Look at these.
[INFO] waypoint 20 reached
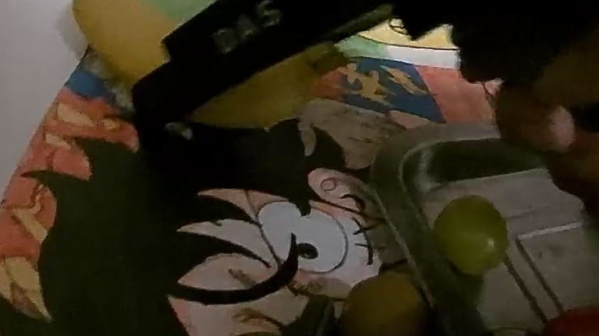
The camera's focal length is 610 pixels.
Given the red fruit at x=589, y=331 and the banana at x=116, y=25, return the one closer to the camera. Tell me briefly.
The red fruit is nearer.
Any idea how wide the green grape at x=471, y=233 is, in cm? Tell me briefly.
The green grape at x=471, y=233: about 2.4 centimeters.
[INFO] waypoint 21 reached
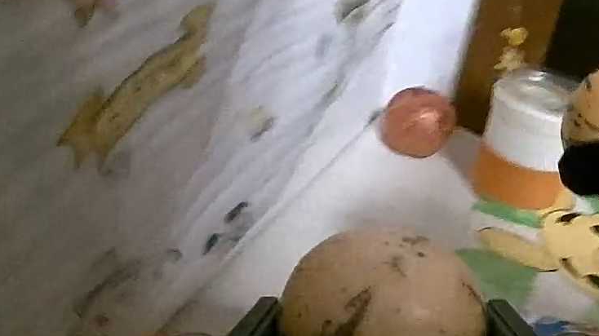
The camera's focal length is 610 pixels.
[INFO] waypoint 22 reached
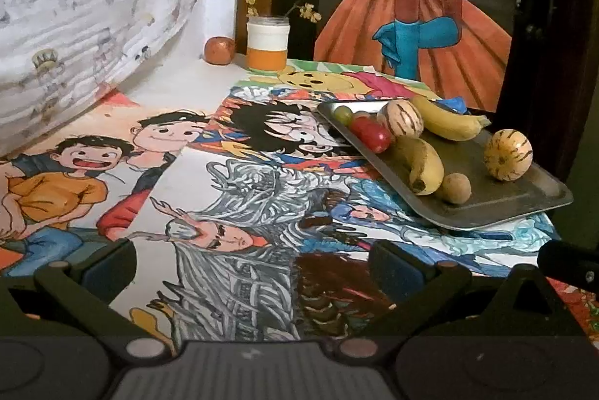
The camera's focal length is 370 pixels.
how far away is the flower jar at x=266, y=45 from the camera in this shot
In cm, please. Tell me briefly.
I'd say 66.5 centimeters.
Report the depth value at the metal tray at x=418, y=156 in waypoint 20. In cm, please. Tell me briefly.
Roughly 23.3 centimeters.
